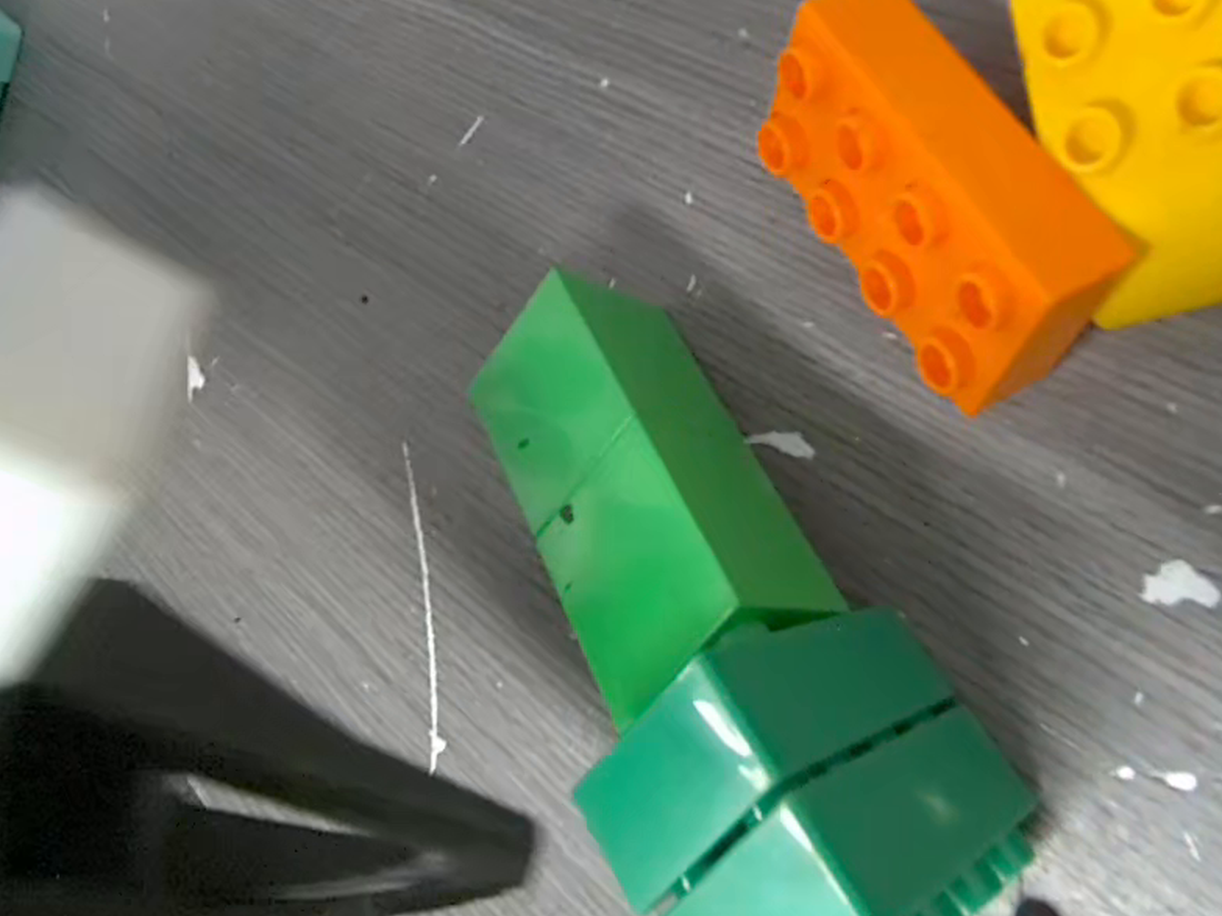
Q: distance from camera to the orange brick located at 974,236?
(A) 68 cm (B) 16 cm (C) 33 cm
A: B
Q: Measure the green lego brick located at 777,704 for me, longest side.
(A) 12 cm (B) 25 cm (C) 6 cm
A: C
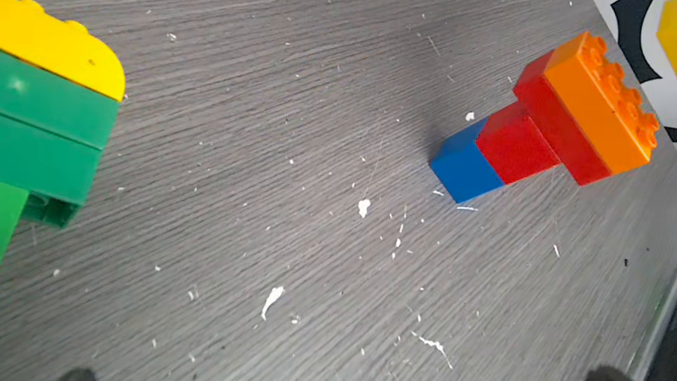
Q: distance from camera to the orange brick located at 616,125?
(A) 25 cm (B) 42 cm (C) 15 cm
A: A
Q: Measure the orange brick located at 616,125 for me, longest side.
(A) 13 cm (B) 7 cm
A: B
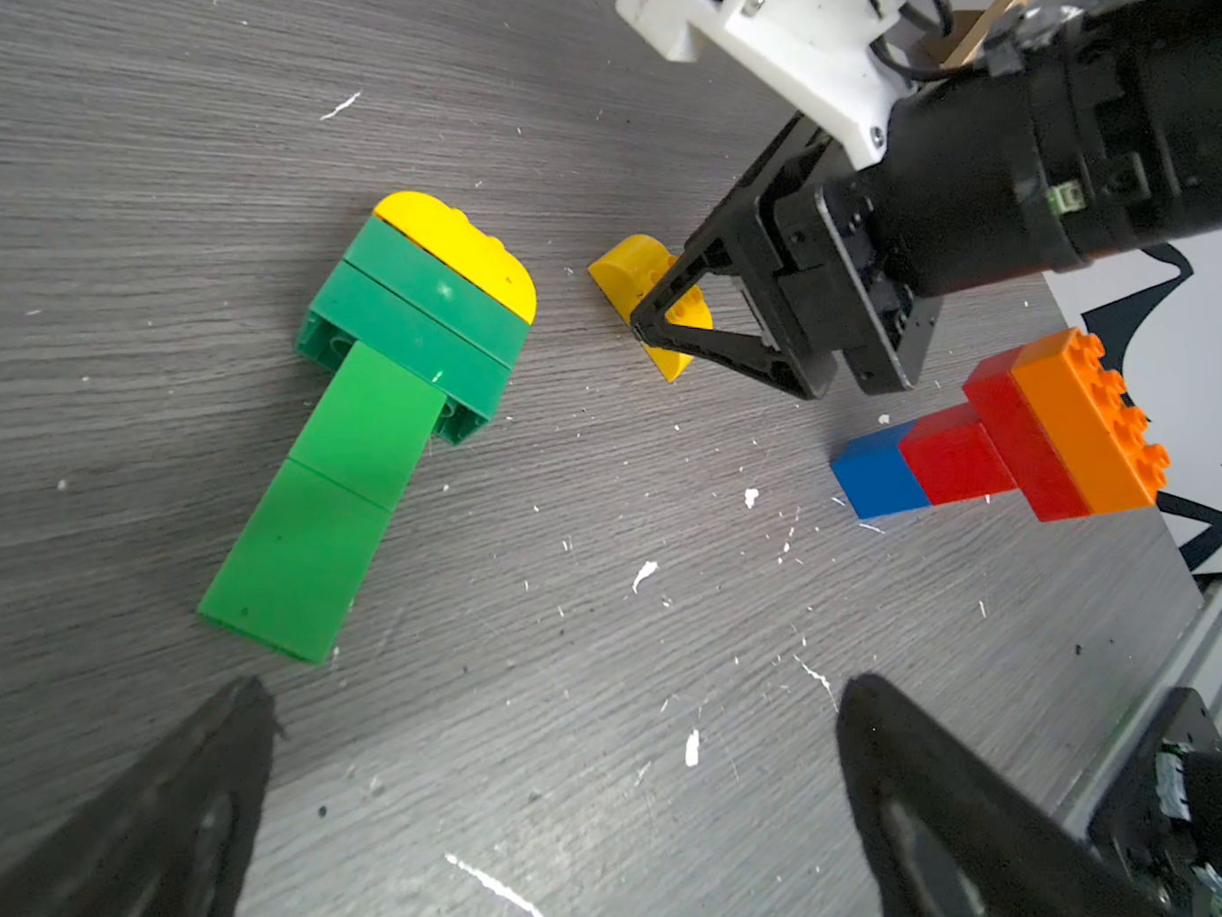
Q: distance from camera to the orange brick located at 1117,470?
(A) 10 cm (B) 23 cm
A: B
